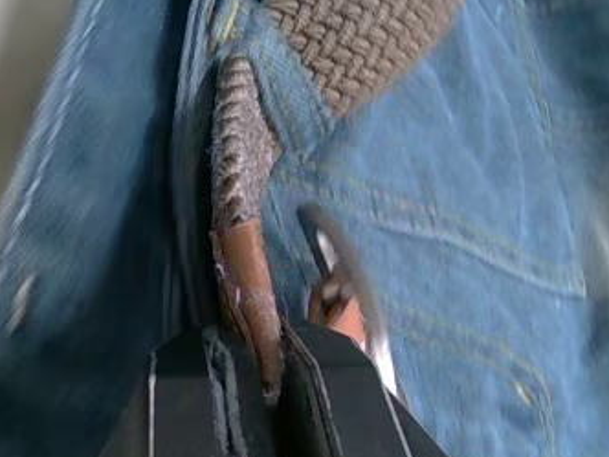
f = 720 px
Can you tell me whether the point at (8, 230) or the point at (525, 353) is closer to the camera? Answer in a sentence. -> The point at (8, 230) is closest.
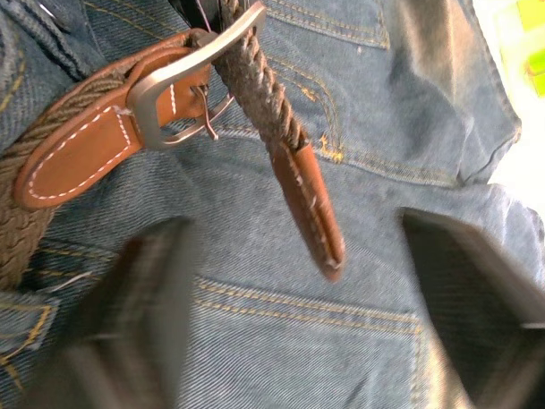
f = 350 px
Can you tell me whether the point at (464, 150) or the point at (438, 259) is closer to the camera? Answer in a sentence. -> The point at (438, 259) is closest.
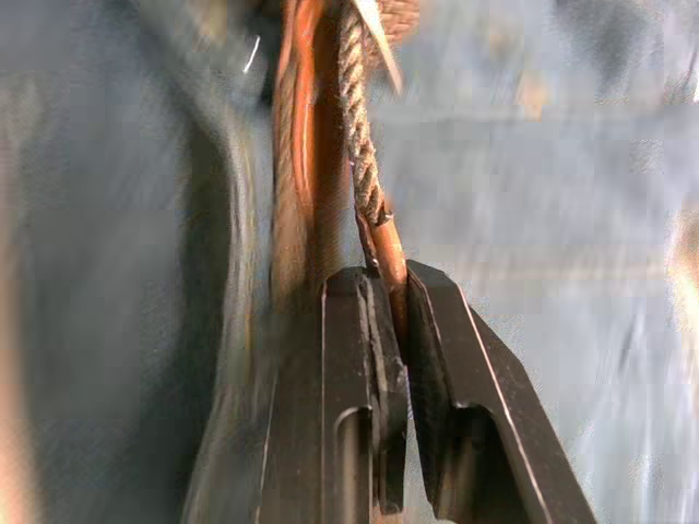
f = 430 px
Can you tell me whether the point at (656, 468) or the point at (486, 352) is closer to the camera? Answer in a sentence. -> The point at (486, 352) is closest.
